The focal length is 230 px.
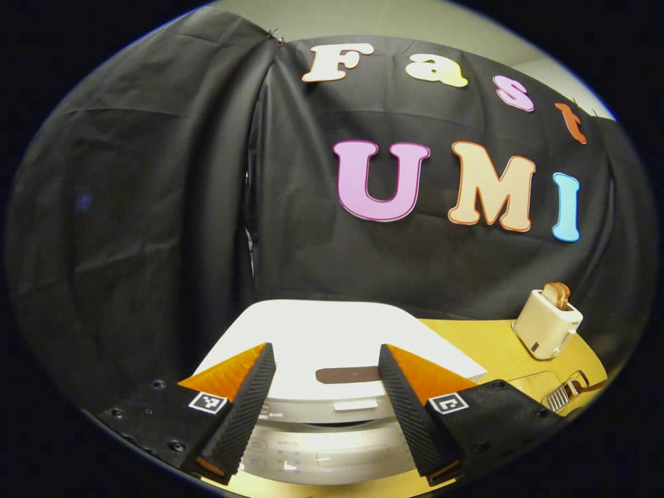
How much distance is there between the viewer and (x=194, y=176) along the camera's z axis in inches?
18.28

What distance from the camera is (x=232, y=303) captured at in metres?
0.659

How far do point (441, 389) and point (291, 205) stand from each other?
0.674m

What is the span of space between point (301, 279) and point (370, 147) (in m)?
0.545

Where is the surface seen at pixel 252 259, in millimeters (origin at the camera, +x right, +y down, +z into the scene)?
(-278, 39, 733)

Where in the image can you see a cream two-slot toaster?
(546, 321)

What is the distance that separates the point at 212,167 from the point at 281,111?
1.110 feet

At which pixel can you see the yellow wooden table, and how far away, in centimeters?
(494, 346), 42.2 centimeters

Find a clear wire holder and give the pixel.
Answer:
(560, 391)

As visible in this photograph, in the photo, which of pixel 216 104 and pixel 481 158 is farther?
pixel 481 158

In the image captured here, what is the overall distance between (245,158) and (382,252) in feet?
1.847

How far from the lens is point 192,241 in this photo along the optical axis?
1.648 ft

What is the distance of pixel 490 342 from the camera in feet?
1.462

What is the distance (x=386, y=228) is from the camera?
0.661 metres

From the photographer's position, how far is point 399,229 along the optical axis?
652mm

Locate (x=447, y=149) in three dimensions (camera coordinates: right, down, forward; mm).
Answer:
(349, -340, 538)

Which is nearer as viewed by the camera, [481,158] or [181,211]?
[181,211]

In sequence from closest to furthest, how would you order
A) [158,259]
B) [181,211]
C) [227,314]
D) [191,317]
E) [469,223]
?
[158,259] → [181,211] → [191,317] → [469,223] → [227,314]

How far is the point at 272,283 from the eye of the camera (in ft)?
2.432

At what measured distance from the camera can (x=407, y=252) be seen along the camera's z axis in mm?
663
